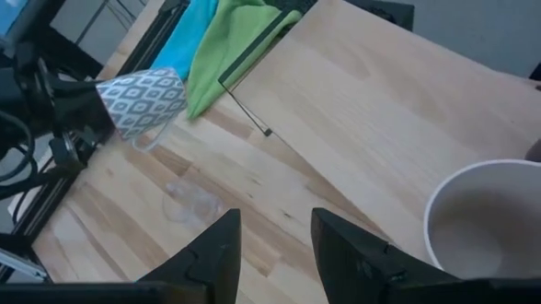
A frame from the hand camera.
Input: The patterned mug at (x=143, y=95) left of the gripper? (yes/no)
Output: yes
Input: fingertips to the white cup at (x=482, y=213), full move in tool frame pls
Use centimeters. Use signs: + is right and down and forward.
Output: [15.7, 4.9, 9.1]
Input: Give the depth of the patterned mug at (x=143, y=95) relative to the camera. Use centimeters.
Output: 38.4
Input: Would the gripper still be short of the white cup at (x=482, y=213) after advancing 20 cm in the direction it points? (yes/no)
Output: no
